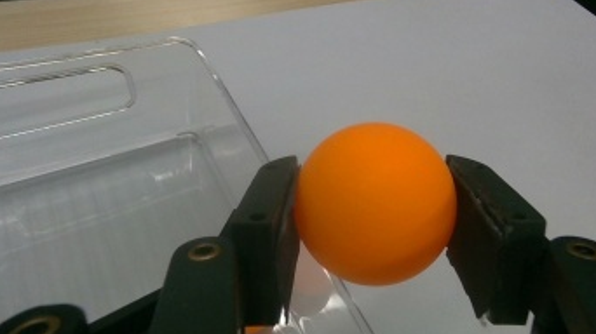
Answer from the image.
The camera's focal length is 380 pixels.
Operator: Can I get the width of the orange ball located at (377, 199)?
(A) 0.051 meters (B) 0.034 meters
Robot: B
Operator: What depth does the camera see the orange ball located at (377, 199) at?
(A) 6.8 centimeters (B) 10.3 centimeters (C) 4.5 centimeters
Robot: A
